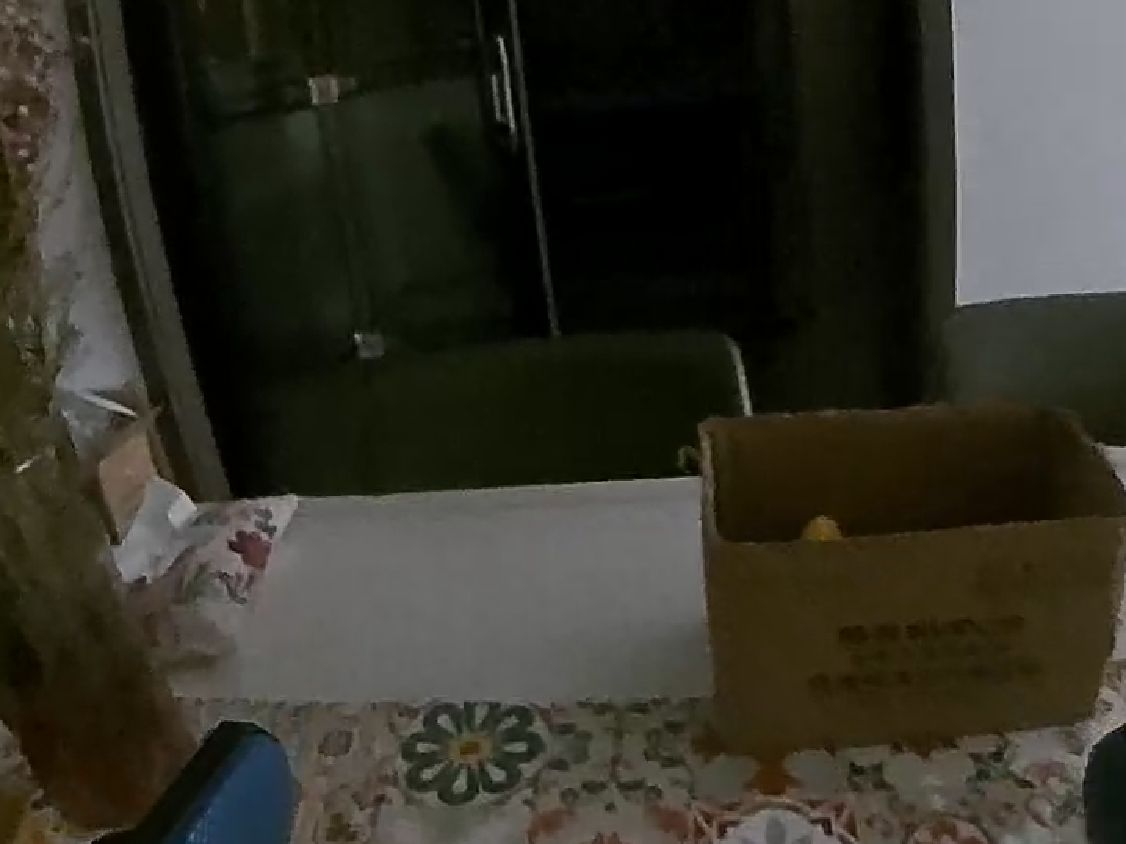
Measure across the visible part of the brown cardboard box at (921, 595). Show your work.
True size ≈ 21.3 cm
Opposite edges: (909, 406), (932, 747)
Size in pixels = sqrt((932 - 909)^2 + (747 - 406)^2) = 342 px
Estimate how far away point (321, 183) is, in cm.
167.1
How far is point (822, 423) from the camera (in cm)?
60.2
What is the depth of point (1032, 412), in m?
0.595
